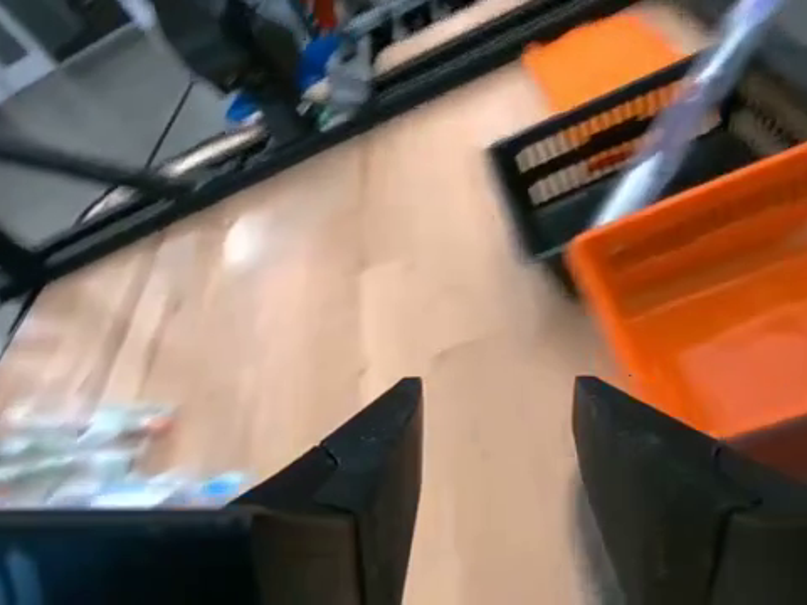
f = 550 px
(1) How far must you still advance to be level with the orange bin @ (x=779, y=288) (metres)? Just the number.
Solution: 0.143
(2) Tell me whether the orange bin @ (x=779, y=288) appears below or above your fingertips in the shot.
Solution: Above
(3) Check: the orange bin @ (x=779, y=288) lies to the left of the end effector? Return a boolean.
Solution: False
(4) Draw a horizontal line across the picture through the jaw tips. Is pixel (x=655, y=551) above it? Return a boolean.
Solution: False
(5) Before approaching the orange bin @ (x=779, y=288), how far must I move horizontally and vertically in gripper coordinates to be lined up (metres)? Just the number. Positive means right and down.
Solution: [0.146, 0.026]
